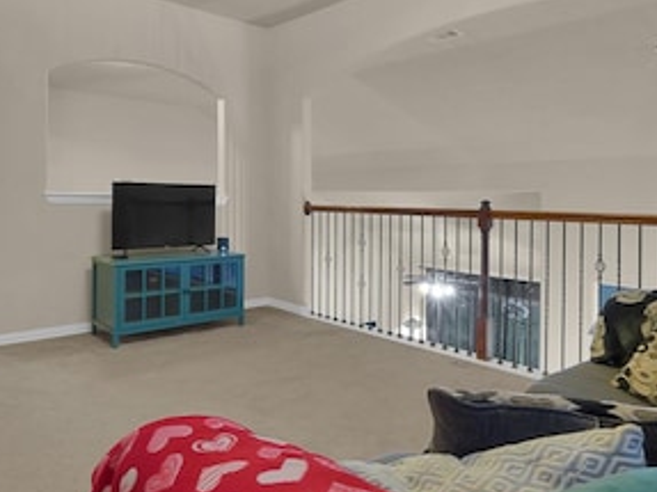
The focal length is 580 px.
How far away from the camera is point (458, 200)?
7876mm

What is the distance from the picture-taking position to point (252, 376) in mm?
3358

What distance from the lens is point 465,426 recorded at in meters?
0.93

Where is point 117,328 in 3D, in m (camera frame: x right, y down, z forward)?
(-1.43, 0.54, 3.89)

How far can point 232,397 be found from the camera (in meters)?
3.01

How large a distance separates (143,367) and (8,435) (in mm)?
1032

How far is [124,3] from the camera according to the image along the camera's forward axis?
426 centimetres

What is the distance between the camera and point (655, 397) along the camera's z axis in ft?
5.89

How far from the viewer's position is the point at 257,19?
16.4ft

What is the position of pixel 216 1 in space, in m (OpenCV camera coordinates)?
(-0.92, -1.98, 4.53)

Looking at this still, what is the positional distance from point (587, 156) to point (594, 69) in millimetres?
1514

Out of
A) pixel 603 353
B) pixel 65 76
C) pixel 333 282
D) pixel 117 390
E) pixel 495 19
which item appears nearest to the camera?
pixel 603 353

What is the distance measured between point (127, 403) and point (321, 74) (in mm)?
3081

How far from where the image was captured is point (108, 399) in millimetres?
2925

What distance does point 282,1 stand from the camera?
455 cm

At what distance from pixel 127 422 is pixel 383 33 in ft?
10.4

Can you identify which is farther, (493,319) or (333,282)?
(493,319)

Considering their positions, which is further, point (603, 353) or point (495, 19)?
point (495, 19)

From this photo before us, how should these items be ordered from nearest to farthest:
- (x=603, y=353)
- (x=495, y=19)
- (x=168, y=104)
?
1. (x=603, y=353)
2. (x=495, y=19)
3. (x=168, y=104)

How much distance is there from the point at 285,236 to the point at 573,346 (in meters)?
5.39

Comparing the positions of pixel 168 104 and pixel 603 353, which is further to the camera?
pixel 168 104

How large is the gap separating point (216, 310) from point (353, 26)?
2442mm

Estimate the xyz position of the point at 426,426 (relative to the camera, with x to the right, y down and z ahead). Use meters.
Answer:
(0.42, 0.79, 2.69)
